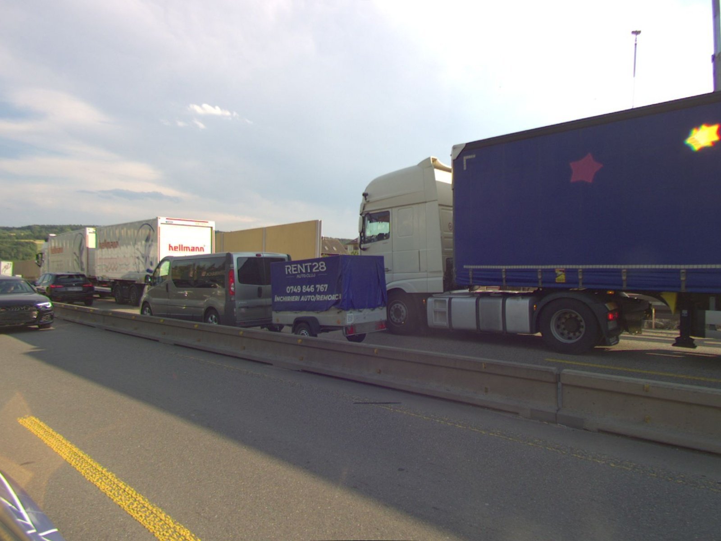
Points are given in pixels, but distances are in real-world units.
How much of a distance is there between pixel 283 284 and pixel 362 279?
2.92 meters

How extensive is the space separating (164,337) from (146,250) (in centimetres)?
1117

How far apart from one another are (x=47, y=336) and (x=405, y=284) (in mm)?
9007

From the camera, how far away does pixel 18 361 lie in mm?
7759

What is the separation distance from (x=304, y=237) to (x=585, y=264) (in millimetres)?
19376

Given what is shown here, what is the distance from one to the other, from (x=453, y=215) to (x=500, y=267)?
5.10 ft

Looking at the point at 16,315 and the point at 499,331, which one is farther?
the point at 16,315

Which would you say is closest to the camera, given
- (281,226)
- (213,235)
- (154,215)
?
(154,215)

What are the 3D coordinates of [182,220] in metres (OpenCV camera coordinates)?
(-7.48, -2.05, 19.07)

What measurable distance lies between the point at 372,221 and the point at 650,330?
593 centimetres

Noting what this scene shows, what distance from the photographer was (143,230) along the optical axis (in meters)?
19.6

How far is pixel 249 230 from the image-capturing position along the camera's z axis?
29.2m

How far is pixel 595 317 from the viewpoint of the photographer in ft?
25.5

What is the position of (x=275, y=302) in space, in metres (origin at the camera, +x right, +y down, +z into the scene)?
(-1.83, 0.66, 9.71)

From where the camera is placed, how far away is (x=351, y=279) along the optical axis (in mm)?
7678

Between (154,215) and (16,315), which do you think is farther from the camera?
(154,215)

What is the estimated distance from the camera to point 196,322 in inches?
409

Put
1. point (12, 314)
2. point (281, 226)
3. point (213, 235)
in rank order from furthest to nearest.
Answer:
point (281, 226)
point (213, 235)
point (12, 314)

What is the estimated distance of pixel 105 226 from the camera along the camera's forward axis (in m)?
22.5

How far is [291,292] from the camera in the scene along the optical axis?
8655 mm

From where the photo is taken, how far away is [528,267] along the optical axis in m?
8.27

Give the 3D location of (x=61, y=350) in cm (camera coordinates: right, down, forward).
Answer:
(-584, 152, 891)

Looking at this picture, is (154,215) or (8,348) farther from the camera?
(154,215)
